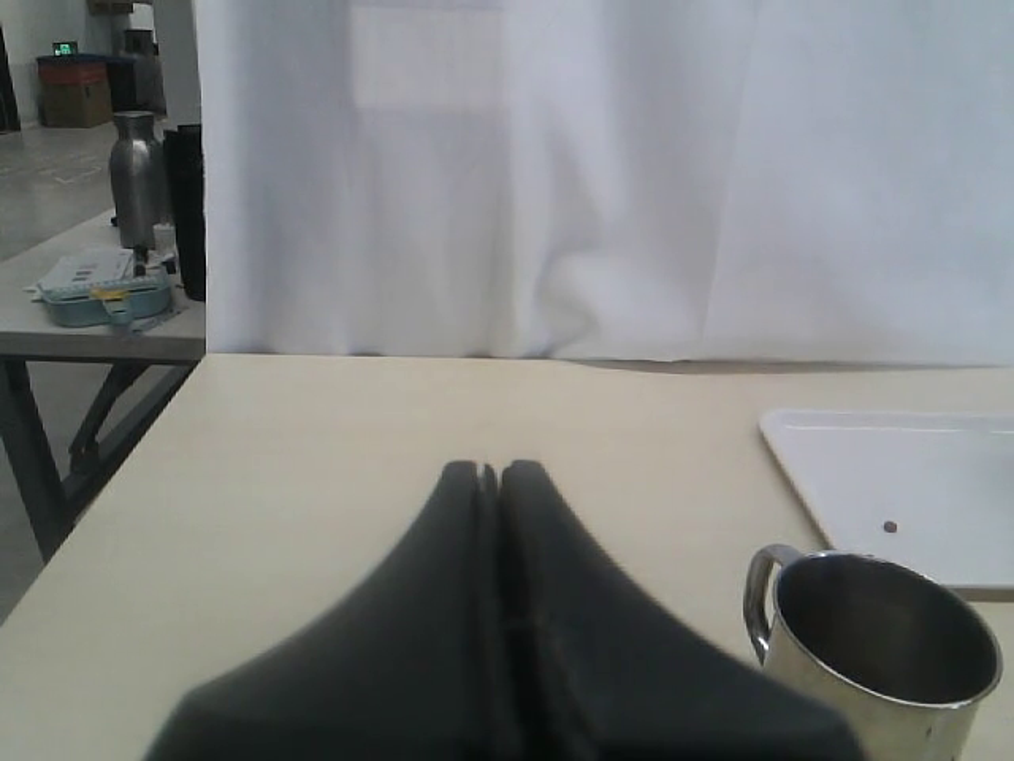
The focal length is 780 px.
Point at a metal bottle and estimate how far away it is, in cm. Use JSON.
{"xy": [135, 159], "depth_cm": 102.4}
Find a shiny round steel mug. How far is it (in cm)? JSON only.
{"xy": [867, 634], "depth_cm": 32.8}
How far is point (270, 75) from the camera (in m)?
0.623
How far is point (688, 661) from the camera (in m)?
0.066
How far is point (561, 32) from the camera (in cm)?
60.1
